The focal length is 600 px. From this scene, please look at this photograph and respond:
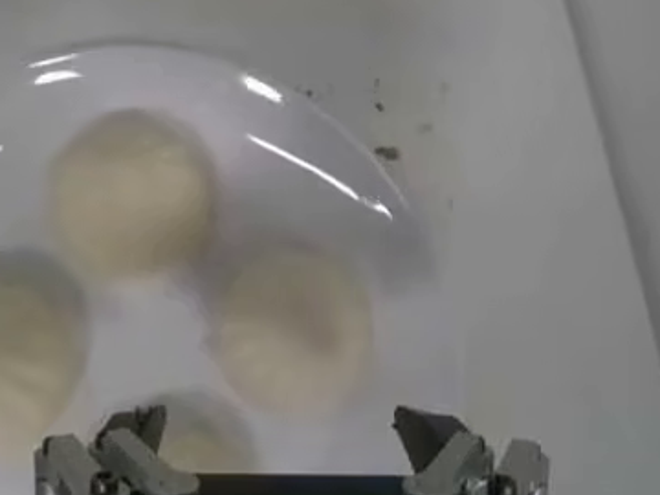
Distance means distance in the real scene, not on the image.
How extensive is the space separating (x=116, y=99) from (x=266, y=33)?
102 mm

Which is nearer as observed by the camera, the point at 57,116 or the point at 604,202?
the point at 57,116

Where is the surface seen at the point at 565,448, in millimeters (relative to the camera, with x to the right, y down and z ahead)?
(129, 111, 344)

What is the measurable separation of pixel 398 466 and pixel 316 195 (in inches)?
5.90

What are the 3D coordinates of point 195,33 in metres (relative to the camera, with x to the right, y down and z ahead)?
(-0.078, -0.122, 0.343)

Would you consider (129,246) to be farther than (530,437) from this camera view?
No

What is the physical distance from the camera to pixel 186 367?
0.292 metres

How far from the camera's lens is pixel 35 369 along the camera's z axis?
26.9 cm

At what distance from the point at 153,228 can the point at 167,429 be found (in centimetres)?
10.2

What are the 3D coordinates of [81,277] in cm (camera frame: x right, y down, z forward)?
(-12.4, 1.5, 28.6)

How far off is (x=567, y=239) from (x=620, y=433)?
0.376ft

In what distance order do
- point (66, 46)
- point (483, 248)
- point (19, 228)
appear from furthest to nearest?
point (483, 248), point (66, 46), point (19, 228)

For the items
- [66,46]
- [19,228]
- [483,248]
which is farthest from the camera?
[483,248]

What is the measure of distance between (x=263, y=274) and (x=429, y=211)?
0.349 ft

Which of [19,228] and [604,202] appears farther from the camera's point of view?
[604,202]

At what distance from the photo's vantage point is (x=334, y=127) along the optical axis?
350 mm

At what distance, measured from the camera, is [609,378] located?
14.31 inches

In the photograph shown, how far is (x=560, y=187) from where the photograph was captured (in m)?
0.387

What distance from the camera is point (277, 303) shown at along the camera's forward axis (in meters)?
0.314

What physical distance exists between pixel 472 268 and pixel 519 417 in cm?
8.6

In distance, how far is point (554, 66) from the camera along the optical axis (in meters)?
0.410

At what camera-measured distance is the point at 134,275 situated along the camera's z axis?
0.295 meters

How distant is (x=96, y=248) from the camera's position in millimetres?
291
